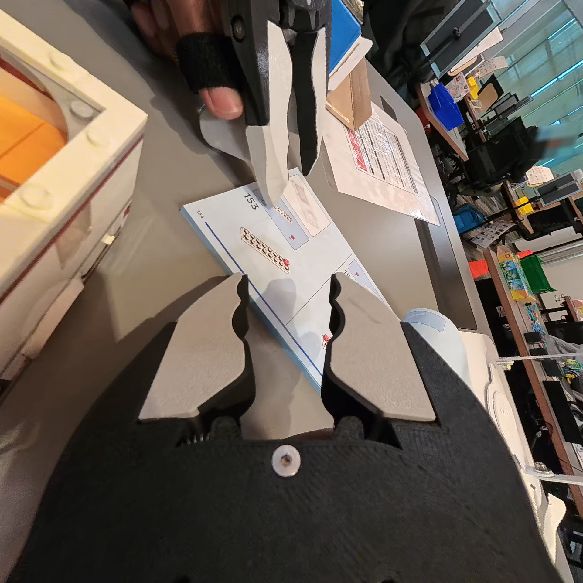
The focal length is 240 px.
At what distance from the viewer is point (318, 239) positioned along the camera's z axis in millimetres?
215

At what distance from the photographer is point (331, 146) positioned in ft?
0.943

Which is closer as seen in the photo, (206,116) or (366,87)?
(206,116)

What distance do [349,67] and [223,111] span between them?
242 mm

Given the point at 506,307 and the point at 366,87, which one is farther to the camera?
the point at 506,307

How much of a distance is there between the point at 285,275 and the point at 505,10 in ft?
27.694

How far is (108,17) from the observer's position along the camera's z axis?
159mm

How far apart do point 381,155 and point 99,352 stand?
418mm

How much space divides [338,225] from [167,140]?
15.8 centimetres

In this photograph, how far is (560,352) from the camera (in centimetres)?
158.3

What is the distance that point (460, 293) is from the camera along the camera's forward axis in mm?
401

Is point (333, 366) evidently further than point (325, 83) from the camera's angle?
No

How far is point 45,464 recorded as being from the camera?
0.286ft

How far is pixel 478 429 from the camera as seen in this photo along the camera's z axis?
0.194 feet

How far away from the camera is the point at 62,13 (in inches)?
5.56

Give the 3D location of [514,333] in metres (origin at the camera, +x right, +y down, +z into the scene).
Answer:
(1.103, 0.208, 1.209)

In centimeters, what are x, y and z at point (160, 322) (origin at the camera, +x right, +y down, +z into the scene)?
(-6.6, 1.6, 12.3)
